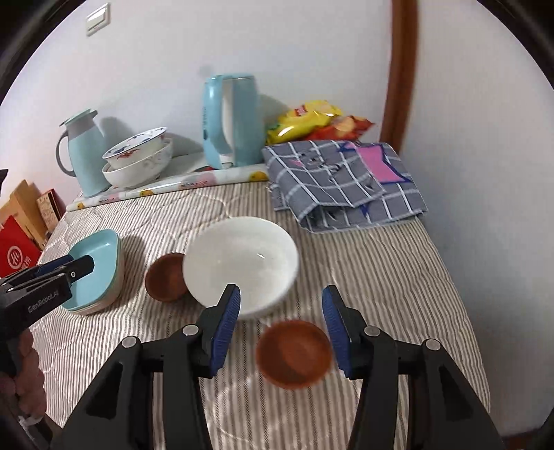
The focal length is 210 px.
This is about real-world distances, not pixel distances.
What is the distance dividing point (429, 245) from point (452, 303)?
4.41 inches

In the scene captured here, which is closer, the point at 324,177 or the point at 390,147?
the point at 324,177

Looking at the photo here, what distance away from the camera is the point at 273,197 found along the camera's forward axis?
351mm

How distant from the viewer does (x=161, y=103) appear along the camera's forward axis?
41.8cm

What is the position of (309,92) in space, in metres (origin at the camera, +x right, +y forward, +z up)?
(0.072, 0.457, 0.367)

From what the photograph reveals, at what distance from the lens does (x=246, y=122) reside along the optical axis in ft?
1.233

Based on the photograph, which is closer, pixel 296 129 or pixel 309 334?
pixel 309 334

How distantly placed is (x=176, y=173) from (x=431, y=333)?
0.579 meters

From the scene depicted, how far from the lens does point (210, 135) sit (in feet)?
1.068

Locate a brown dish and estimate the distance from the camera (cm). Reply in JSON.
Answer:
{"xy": [165, 277], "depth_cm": 25.3}

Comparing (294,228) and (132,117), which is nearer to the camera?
(294,228)

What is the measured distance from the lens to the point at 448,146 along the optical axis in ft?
1.083

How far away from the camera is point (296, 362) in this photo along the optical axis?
18.6 centimetres

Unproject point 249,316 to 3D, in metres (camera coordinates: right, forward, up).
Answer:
(-0.029, 0.184, -0.074)

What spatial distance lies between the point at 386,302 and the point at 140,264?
356 mm

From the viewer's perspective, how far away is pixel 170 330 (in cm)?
21.2

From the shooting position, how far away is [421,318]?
216mm

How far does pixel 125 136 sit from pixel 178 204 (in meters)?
0.354
